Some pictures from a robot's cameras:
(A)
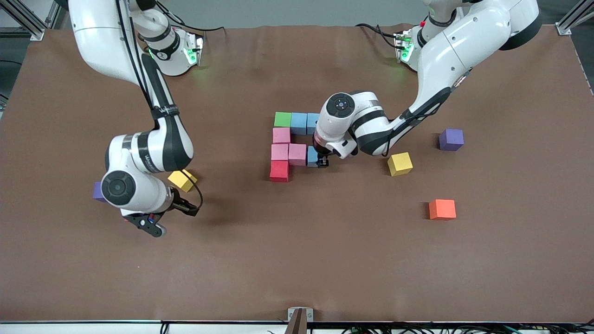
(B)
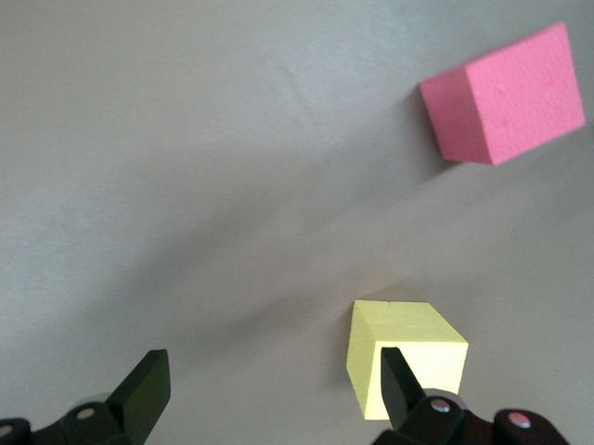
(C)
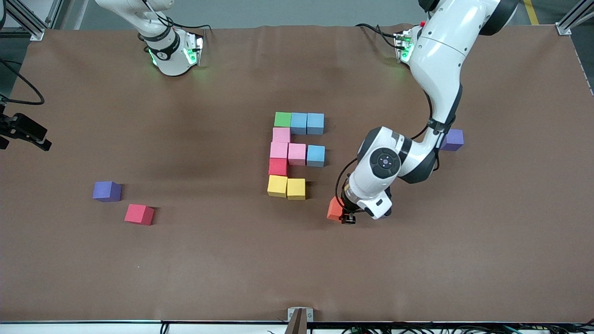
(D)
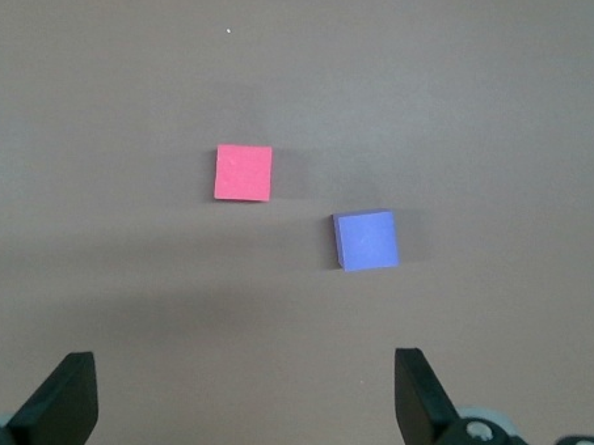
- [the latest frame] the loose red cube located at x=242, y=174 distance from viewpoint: 55 centimeters.
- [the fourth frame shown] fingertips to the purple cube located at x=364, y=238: 40 centimeters.
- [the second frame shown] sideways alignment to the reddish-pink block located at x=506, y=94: 13 centimeters right.
